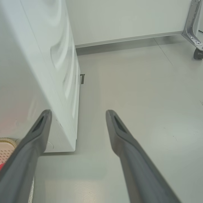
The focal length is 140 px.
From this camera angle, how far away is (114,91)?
56.0 cm

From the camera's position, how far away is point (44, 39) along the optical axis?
0.672 ft

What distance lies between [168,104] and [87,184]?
35.8 cm

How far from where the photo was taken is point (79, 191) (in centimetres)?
32.5

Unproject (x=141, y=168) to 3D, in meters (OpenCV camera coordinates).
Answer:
(0.017, 0.029, 0.064)

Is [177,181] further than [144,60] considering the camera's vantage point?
No

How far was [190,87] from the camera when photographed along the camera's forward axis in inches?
21.87

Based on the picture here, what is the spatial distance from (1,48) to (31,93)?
7.4 centimetres

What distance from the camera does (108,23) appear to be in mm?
648

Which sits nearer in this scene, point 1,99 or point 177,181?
point 1,99

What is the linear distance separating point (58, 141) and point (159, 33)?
68.5 cm

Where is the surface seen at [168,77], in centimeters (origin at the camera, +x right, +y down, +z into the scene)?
(25.4, -9.2, 59.8)

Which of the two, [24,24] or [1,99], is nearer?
[24,24]

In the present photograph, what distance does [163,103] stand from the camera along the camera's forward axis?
0.510m

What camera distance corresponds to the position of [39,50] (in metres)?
0.181

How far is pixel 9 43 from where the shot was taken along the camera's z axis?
5.34 inches

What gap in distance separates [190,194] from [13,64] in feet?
1.384
